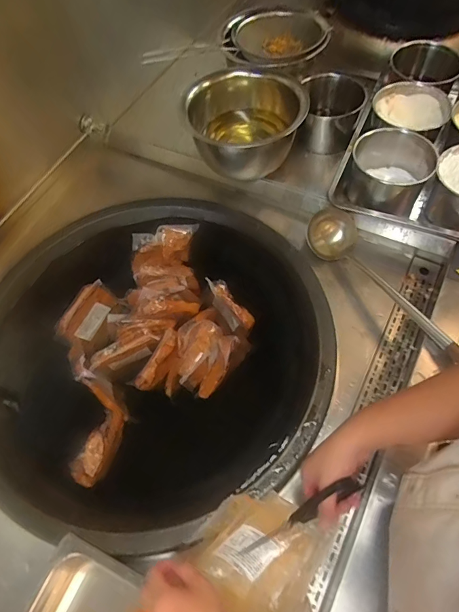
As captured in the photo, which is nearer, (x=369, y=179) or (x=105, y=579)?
(x=105, y=579)

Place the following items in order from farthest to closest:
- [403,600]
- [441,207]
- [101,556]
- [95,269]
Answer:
[95,269] → [441,207] → [101,556] → [403,600]

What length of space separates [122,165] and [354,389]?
0.904m

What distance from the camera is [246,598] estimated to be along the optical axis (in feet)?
2.015

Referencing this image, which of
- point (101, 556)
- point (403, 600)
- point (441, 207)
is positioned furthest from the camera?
point (441, 207)

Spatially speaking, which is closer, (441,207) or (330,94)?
(441,207)

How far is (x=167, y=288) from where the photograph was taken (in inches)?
35.14

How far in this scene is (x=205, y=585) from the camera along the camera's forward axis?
0.481 m

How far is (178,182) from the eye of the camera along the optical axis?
1.150 metres

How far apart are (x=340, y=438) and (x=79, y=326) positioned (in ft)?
2.110

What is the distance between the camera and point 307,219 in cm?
101.1

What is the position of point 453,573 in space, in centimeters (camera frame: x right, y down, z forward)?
(20.1, 24.0, 35.7)

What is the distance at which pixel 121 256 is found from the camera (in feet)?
3.382

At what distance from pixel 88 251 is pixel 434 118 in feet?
3.151

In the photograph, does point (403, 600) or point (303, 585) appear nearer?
point (403, 600)

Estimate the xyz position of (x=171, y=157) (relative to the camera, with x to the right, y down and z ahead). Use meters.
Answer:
(-0.164, -0.421, 1.124)

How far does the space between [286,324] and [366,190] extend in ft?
1.245

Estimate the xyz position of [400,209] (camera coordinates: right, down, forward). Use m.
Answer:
(0.406, -0.230, 0.946)

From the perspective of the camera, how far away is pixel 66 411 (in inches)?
35.25

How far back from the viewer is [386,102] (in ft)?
3.348

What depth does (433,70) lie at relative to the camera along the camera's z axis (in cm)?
121.9

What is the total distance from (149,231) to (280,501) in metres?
0.682
